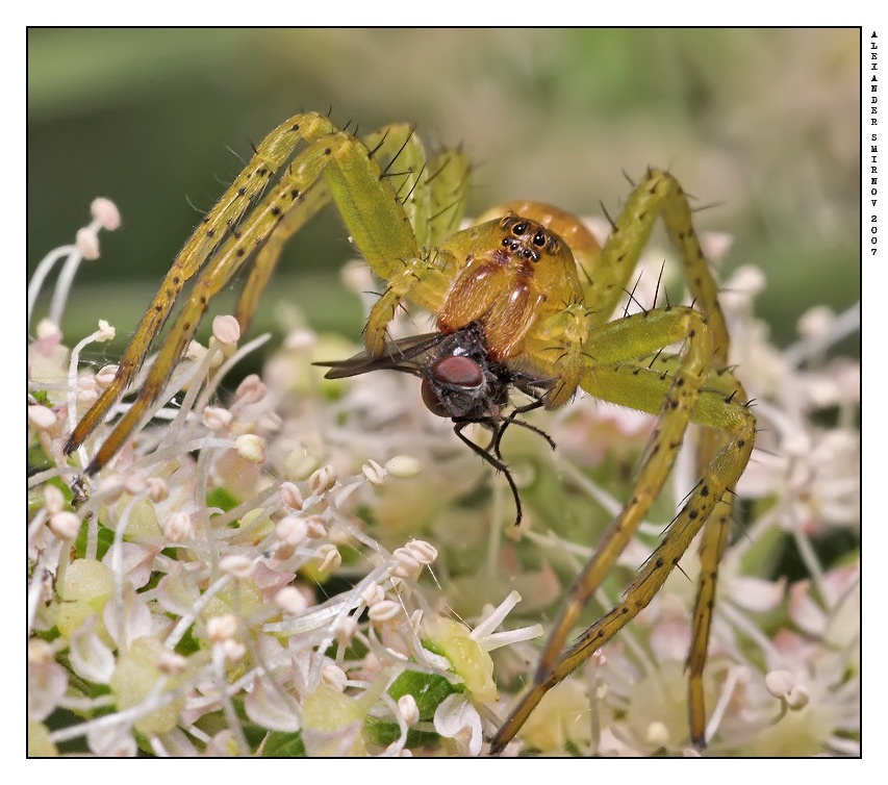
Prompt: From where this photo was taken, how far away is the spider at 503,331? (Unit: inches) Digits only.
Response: 1.4

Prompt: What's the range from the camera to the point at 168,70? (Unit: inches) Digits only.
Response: 1.8

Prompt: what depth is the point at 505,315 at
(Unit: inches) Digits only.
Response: 1.4

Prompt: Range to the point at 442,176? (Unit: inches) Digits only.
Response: 1.7

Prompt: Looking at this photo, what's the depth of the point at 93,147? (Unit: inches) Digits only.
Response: 1.8

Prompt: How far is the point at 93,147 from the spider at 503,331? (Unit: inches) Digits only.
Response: 0.6

